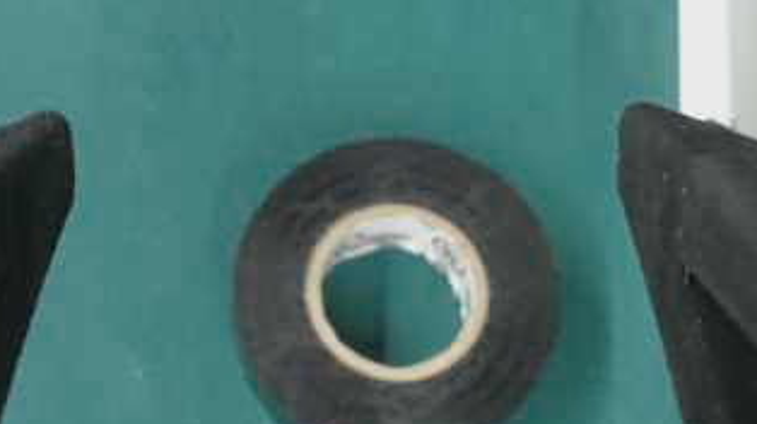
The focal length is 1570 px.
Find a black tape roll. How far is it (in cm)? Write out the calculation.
Position in the image: (418, 198)
Opposite edges: (235, 303), (555, 303)
Apparent size = 555 − 235 = 320 px
Actual size ≈ 6.4 cm
Distance from the camera = focal length × actual size ÷ apparent size = 1570 × 6.4 ÷ 320 = 31.4 cm
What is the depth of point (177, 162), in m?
0.33
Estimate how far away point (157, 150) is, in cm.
33.3
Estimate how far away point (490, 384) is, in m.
0.30
